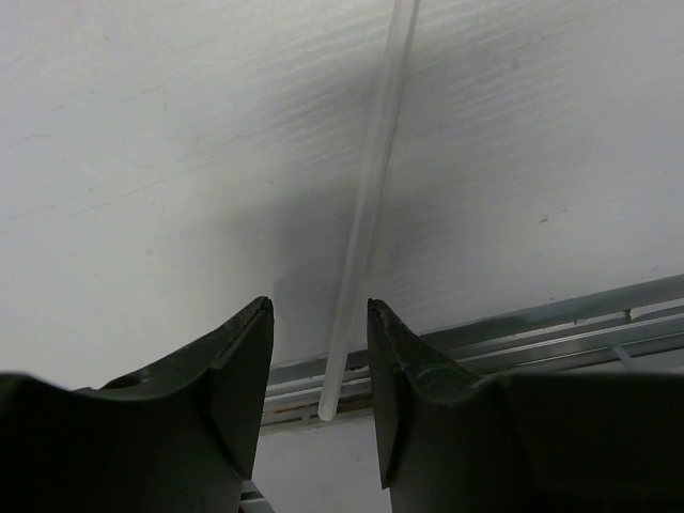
farther object (the spot at pixel (x=190, y=274) | the spot at pixel (x=248, y=425)): The spot at pixel (x=190, y=274)
the pale chopstick at (x=363, y=224) z-depth: 14.4cm
the spot at pixel (x=677, y=144)/the spot at pixel (x=105, y=374) farther from lens: The spot at pixel (x=105, y=374)
more distant of the spot at pixel (x=257, y=270) / the spot at pixel (x=322, y=363): The spot at pixel (x=322, y=363)
the pale chopstick at (x=363, y=224) distance from the metal rail at (x=556, y=332): 9.0cm
distance from camera to the metal rail at (x=556, y=332): 16.4cm
viewer distance to the spot at pixel (x=273, y=94): 12.3cm
